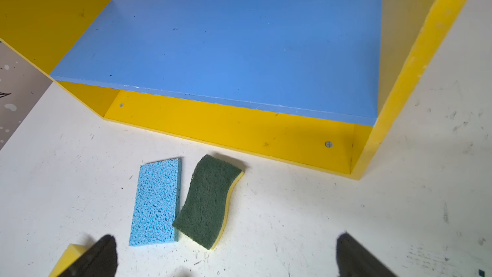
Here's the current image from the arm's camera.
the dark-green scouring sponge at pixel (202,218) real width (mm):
66
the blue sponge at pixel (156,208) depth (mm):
345
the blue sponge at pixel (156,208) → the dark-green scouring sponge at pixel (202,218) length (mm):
84
